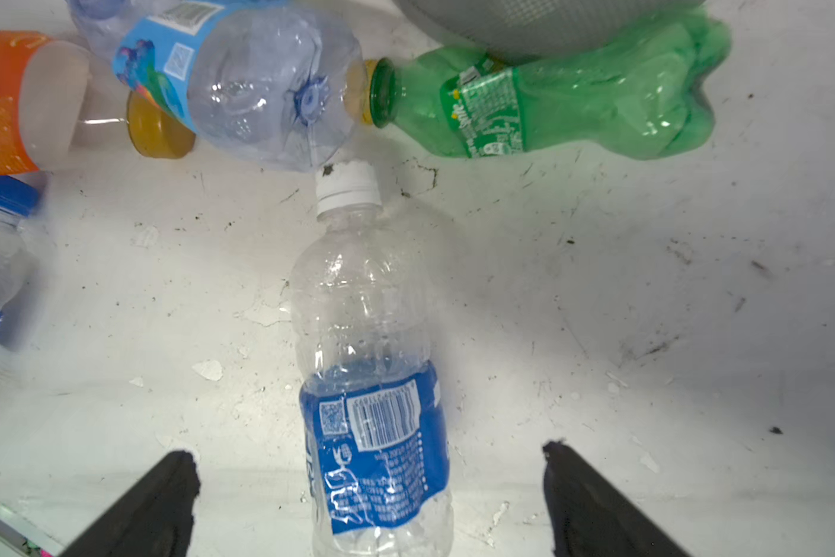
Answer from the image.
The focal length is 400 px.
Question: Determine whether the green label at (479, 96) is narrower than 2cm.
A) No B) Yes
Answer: A) No

